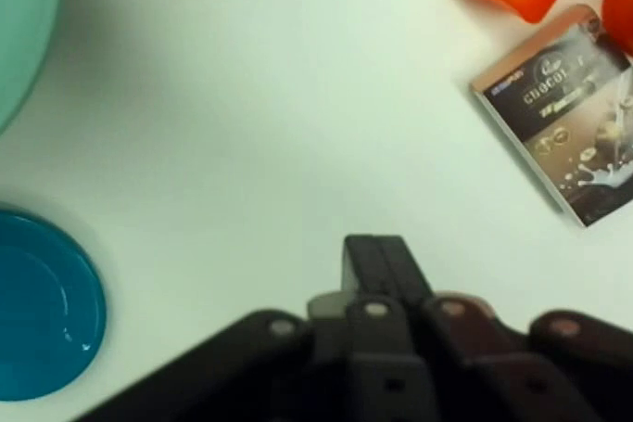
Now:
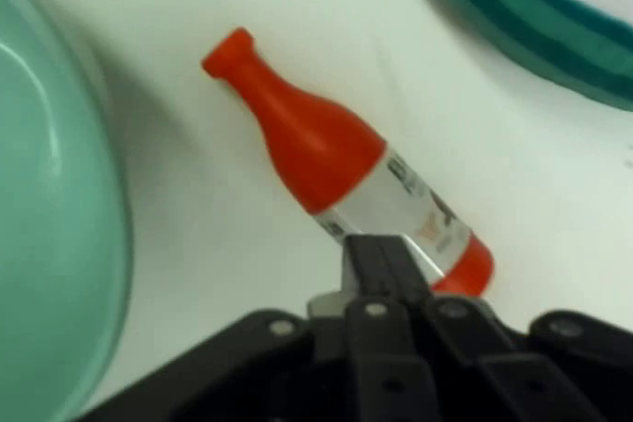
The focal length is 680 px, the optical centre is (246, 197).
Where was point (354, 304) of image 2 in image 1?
on the gripper
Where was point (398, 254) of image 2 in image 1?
on the gripper
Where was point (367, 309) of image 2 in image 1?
on the gripper
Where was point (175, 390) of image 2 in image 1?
on the gripper
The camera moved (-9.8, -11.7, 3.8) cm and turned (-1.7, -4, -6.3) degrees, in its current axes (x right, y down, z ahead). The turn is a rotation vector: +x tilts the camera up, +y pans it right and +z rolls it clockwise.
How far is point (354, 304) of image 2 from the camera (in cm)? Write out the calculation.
In image 1: it moves with the camera, so can't triangulate
Estimated depth ≈ 13.1 cm
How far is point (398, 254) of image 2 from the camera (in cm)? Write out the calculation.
In image 1: it moves with the camera, so can't triangulate
Estimated depth ≈ 15.5 cm
